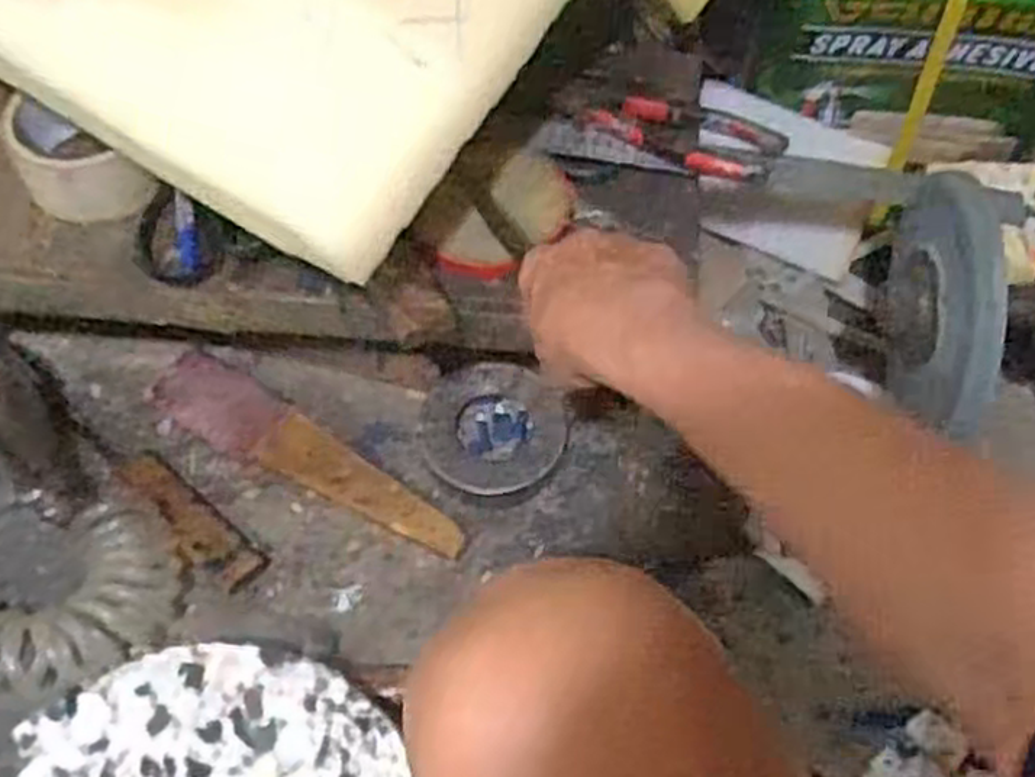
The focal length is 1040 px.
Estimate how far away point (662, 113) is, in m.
0.676
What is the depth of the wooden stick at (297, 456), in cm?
76.0
